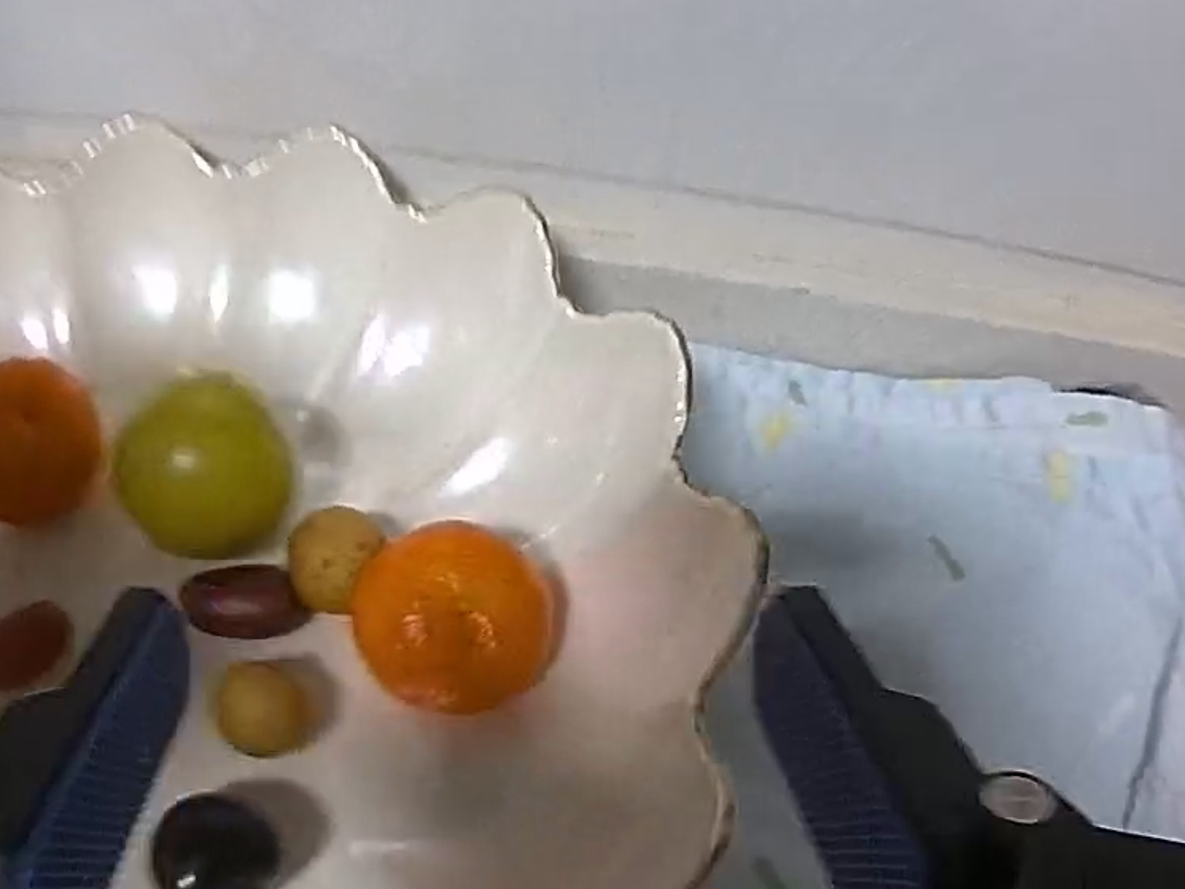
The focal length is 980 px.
To slide the green fruit located at (204, 474) away from the centre of the photo, which side of it should you push on, left or right? right
Which direction, right or left, in the image should the large orange located at (452, 611) be carried to place it onto the green fruit located at (204, 474)? left
